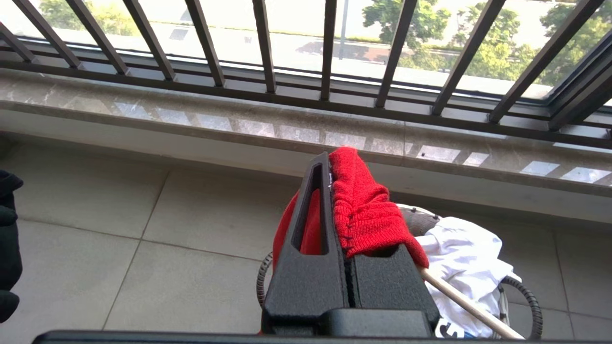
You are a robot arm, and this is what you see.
Give me the depth of the grey stone sill at pixel (x=287, y=128). Report lengths in inches. Answer in a sentence.
Answer: The photo places the grey stone sill at pixel (x=287, y=128) at a depth of 30.1 inches.
Give me the depth of pixel (x=306, y=152). Report lengths in inches. Tell me briefly.
Answer: The photo places pixel (x=306, y=152) at a depth of 30.4 inches.
Give me the depth of pixel (x=166, y=21). Report lengths in inches. Tell me briefly.
Answer: The photo places pixel (x=166, y=21) at a depth of 27.4 inches.
Give me the depth of pixel (x=511, y=263). Report lengths in inches. Tell me briefly.
Answer: The photo places pixel (x=511, y=263) at a depth of 34.5 inches.
Give me the depth of pixel (x=497, y=57). Report lengths in inches. Tell me briefly.
Answer: The photo places pixel (x=497, y=57) at a depth of 24.0 inches.
Give me the depth of pixel (x=462, y=266). Report lengths in inches. Tell me briefly.
Answer: The photo places pixel (x=462, y=266) at a depth of 20.4 inches.
